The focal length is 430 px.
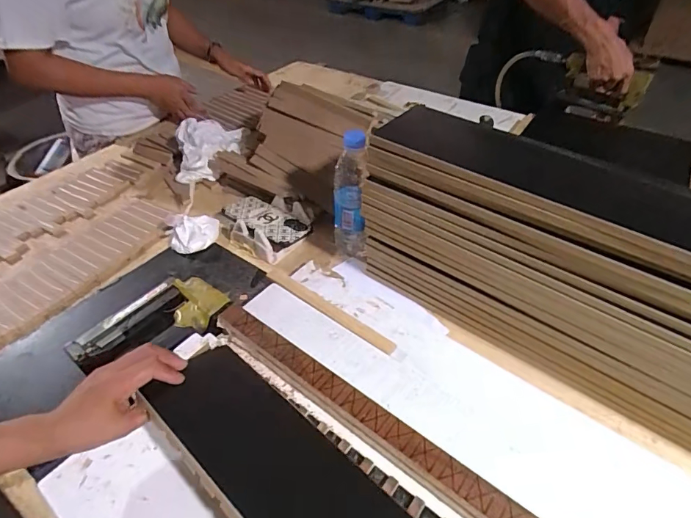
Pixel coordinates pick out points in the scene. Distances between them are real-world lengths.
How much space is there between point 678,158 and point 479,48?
0.647 meters

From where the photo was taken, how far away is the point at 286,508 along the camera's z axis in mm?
404

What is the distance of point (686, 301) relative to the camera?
398mm

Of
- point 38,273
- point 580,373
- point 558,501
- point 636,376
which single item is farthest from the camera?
point 38,273

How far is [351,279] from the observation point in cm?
69.1

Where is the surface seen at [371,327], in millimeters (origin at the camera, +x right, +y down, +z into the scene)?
(36, 95, 592)

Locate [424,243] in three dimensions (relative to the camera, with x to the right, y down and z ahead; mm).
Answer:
(105, -21, 563)

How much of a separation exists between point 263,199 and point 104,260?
0.946 feet

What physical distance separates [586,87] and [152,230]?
0.985 metres

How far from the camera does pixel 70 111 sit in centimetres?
100.1

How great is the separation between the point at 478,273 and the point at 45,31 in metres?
0.977

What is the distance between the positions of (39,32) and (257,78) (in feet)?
1.486

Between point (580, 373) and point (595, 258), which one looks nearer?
point (595, 258)

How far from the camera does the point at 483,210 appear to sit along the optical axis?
18.72 inches

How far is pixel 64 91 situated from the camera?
928 millimetres

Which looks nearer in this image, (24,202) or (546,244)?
(546,244)

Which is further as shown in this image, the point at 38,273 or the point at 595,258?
the point at 38,273

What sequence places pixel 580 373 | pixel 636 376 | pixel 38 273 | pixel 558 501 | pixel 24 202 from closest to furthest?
pixel 558 501 → pixel 636 376 → pixel 580 373 → pixel 38 273 → pixel 24 202

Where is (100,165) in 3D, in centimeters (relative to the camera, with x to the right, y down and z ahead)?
(-52.1, -20.0, 91.6)

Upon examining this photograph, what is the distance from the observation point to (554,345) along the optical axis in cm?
53.9

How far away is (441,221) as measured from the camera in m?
0.517

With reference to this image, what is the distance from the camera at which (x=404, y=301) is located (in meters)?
0.651

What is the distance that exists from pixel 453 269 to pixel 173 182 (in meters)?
0.597
